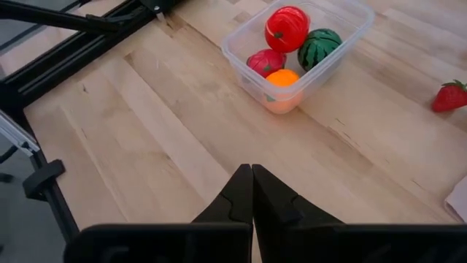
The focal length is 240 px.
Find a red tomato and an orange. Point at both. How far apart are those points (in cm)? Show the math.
Red tomato: at (287, 24), depth: about 30.1 cm
Orange: at (284, 77), depth: about 30.5 cm
Gap in the image plane: about 6.7 cm
Depth gap = 30.5 - 30.1 = 0.4 cm
Straight-line distance = sqrt(gap in the image plane^2 + depth gap^2) = sqrt(6.7^2 + 0.4^2) = 6.7 cm
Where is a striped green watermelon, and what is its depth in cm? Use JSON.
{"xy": [323, 40], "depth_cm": 30.9}
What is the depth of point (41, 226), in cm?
114.6
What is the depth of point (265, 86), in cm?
26.7
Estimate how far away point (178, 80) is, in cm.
40.0
